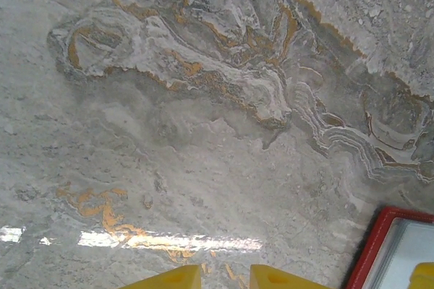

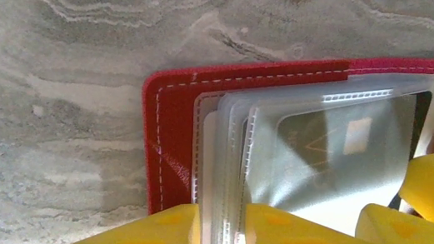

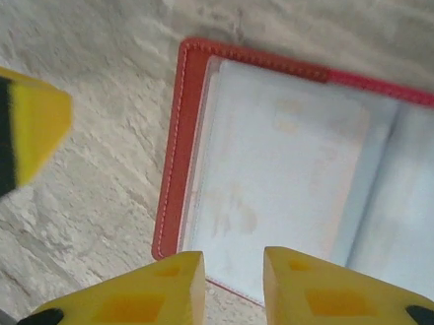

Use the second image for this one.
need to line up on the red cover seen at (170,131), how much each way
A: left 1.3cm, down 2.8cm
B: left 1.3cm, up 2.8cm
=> B
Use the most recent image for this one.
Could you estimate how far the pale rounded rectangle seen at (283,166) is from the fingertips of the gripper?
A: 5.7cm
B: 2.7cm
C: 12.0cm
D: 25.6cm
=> A
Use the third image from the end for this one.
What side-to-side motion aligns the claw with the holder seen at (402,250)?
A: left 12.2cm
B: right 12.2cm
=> B
